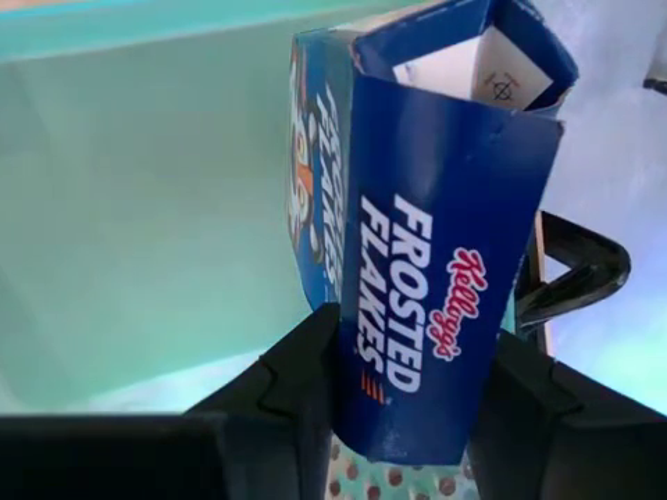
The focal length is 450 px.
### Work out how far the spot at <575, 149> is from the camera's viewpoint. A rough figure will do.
The camera is 1.24 meters from the spot at <575, 149>.

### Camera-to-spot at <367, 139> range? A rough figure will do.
It's about 0.06 meters away.

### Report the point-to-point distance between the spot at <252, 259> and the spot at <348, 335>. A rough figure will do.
I get 0.17 meters.

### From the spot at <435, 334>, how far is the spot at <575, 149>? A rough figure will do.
1.38 meters

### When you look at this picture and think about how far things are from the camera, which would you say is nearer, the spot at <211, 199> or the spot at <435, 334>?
Should be the spot at <435, 334>.

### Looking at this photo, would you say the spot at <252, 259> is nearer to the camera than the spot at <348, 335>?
No.

